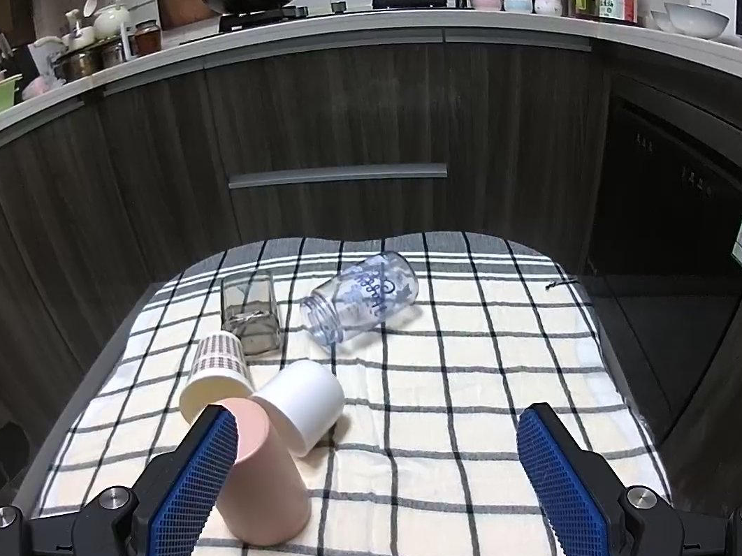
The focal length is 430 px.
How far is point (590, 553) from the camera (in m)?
0.07
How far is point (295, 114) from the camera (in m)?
1.01
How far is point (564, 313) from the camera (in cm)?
48.8
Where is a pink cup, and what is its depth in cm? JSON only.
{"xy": [263, 501], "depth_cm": 26.2}
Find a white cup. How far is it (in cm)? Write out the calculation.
Position in the image: (302, 400)
Endpoints: (278, 374), (326, 431)
Size in pixels = √((326 - 278)² + (431 - 374)²) = 75 px
Physical size ≈ 6.3 cm
Depth = focal length × physical size / size in pixels = 430 × 6.3 / 75 = 36.1 cm
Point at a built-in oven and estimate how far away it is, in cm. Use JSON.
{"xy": [686, 186], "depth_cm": 58.9}
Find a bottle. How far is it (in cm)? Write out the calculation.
Position in the image: (372, 290)
Endpoints: (342, 270), (375, 326)
Size in pixels = √((375 - 342)² + (326 - 270)²) = 65 px
Physical size ≈ 7.0 cm
Depth = focal length × physical size / size in pixels = 430 × 7.0 / 65 = 46.3 cm
